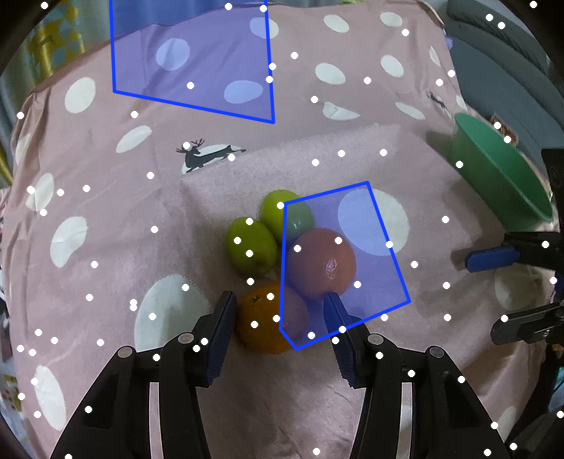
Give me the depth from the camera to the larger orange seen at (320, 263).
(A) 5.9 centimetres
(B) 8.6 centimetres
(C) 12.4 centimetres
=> (C) 12.4 centimetres
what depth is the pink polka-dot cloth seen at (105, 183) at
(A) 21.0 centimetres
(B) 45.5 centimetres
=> (A) 21.0 centimetres
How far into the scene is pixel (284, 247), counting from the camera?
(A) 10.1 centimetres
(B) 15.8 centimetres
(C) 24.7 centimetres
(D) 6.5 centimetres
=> (B) 15.8 centimetres
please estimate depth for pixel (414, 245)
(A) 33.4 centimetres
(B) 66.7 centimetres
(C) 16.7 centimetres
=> (C) 16.7 centimetres
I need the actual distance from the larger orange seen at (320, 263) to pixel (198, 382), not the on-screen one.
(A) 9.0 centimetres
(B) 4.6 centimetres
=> (A) 9.0 centimetres
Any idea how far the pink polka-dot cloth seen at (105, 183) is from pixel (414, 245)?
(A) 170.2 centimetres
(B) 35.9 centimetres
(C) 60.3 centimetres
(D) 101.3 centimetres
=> (B) 35.9 centimetres
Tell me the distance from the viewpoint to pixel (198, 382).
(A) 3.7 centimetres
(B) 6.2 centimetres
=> (B) 6.2 centimetres
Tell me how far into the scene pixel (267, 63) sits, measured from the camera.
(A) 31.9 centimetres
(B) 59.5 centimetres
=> (A) 31.9 centimetres
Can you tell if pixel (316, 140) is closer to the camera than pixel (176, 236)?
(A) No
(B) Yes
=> (A) No
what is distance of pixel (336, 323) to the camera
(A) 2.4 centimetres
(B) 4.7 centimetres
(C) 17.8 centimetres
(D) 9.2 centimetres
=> (D) 9.2 centimetres
